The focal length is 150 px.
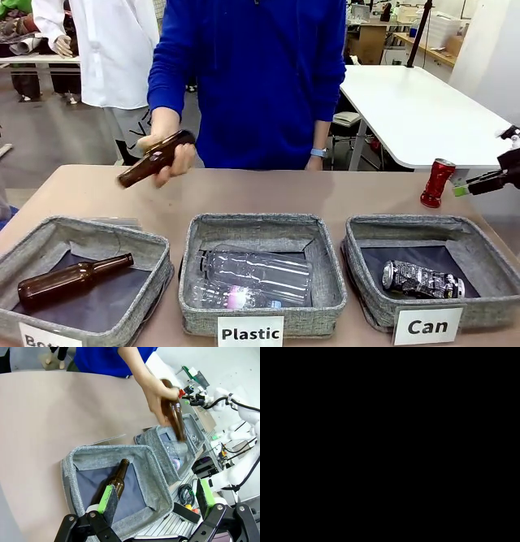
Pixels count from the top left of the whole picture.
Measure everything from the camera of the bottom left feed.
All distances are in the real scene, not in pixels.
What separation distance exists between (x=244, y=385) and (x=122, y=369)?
285.4 centimetres

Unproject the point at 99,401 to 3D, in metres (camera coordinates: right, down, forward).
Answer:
(-0.115, -0.167, 0.528)

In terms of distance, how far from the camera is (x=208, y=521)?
7.1 centimetres

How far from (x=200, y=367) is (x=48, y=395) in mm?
3165

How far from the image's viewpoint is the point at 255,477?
2.441 meters

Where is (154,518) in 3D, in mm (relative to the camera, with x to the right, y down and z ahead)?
(72, 215, 402)

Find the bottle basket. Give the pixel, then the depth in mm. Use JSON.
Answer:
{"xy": [159, 485], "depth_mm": 458}

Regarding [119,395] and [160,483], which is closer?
[160,483]

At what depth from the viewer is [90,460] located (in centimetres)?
39.2

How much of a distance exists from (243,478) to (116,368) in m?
0.939

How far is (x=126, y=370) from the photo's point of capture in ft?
2.221

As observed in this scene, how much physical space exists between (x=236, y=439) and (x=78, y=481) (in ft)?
7.078

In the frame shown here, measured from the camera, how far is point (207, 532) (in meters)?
0.063

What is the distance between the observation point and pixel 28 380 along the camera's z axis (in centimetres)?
35.3

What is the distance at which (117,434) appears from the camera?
0.523 m

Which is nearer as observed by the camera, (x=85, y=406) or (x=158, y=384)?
(x=158, y=384)

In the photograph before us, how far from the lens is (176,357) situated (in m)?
2.478

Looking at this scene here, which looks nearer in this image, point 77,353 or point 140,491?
point 140,491
